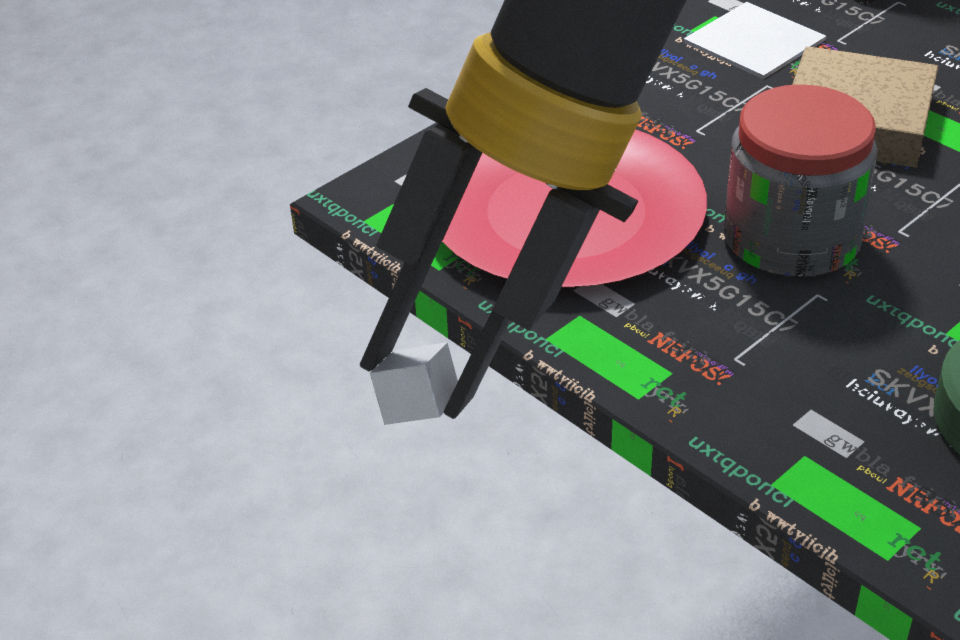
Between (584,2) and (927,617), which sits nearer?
(584,2)

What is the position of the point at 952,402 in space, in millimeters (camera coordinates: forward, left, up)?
(807, -260, -45)

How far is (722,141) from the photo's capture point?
105.6 cm

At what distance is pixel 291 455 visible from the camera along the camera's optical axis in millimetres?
1913

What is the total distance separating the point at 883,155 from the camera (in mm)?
1026

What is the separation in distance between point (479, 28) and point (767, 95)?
1.842m

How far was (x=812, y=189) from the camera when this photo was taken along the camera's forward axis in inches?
34.88

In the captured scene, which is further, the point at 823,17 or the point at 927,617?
the point at 823,17

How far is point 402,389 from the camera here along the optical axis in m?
0.557

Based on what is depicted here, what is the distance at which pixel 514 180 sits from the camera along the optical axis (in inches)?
40.24

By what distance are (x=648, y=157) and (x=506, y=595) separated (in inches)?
32.93

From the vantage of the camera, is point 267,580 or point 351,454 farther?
point 351,454

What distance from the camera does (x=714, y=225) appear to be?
0.983 metres

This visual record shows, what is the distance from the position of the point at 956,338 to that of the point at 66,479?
51.70 inches

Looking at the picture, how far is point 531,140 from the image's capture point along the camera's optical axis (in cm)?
49.1

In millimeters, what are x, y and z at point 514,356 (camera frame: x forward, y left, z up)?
(899, -21, -22)

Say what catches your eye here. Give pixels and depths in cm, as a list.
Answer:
- block [414, 383]: 55.5 cm
- tile [754, 40]: 115.1 cm
